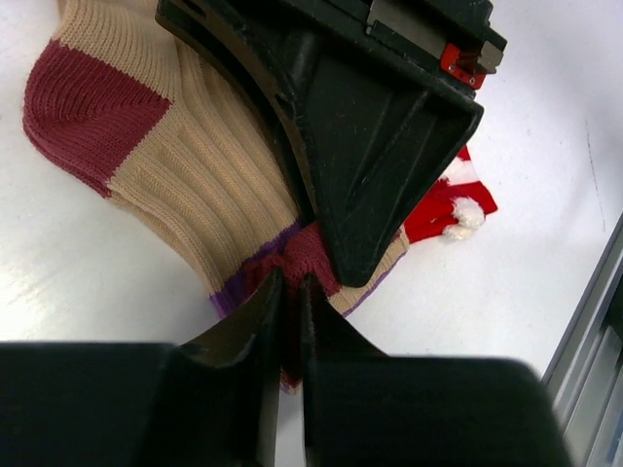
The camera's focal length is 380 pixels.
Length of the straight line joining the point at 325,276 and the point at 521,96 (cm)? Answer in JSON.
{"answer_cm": 24.6}

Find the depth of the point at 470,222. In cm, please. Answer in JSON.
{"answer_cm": 20.0}

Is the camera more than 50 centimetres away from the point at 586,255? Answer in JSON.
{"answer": false}

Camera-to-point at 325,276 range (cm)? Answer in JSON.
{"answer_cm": 14.4}

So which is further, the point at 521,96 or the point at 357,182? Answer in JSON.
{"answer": "point at 521,96"}

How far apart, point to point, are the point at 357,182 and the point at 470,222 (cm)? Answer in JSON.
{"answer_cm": 9.7}

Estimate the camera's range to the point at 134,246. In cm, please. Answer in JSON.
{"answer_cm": 14.4}

